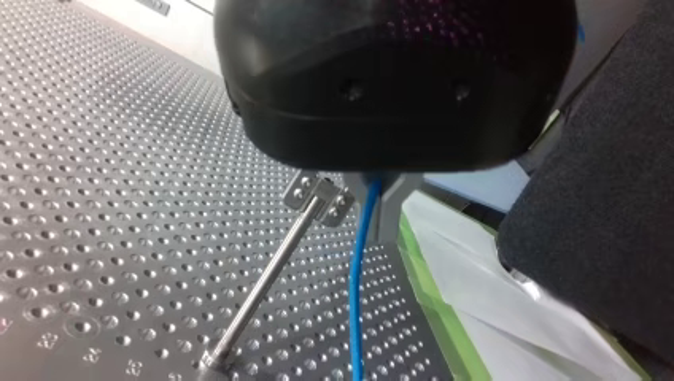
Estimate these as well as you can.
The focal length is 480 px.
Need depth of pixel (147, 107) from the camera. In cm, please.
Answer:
Estimated at 52.5cm.
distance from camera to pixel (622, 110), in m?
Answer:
Close to 0.791m.
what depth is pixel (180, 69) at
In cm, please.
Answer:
I'd say 72.0cm.
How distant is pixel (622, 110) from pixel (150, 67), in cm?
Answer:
72.8cm or so.
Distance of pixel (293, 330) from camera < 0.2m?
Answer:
no
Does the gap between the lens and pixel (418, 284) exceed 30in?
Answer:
no
